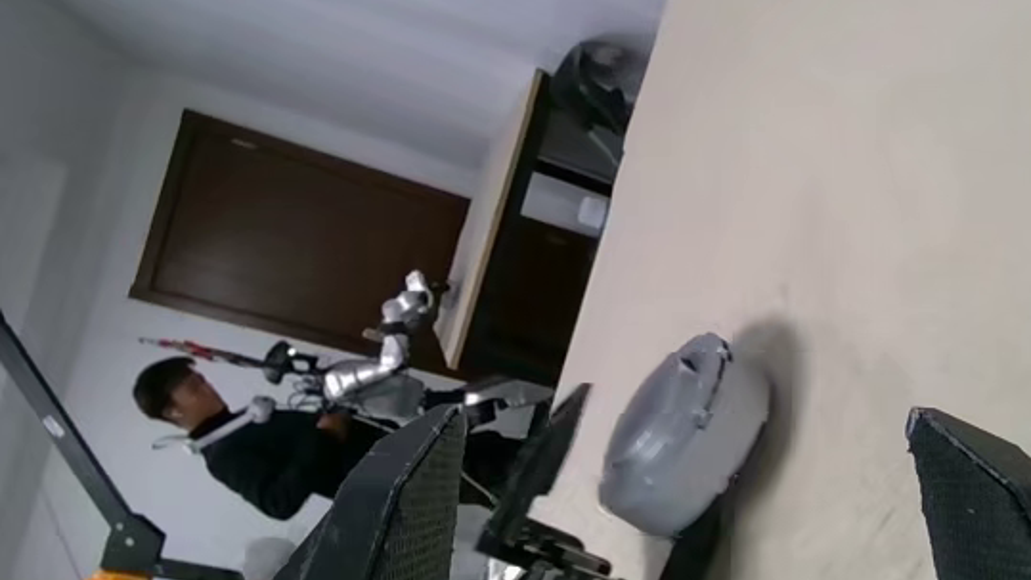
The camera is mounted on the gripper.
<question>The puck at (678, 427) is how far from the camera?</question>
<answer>32.0cm</answer>
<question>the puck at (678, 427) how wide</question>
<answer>8.7cm</answer>
